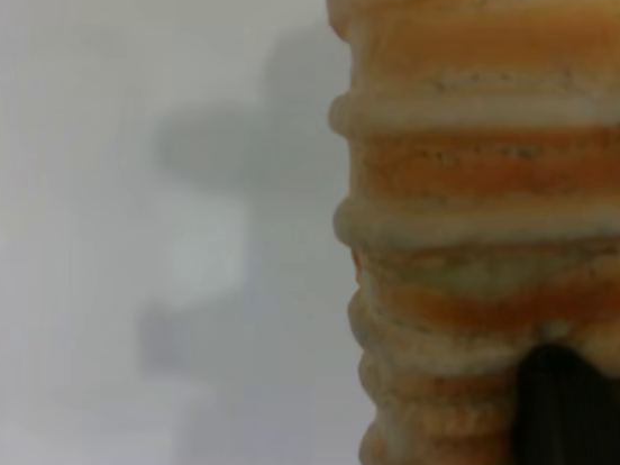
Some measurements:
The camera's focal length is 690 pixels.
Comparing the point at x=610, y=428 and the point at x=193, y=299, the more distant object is the point at x=193, y=299.
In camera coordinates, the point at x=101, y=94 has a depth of 23 cm.
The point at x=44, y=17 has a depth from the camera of 23 cm.
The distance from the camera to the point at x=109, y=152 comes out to 23 cm.
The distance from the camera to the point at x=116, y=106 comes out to 23 cm.
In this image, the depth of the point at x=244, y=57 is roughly 24 cm.
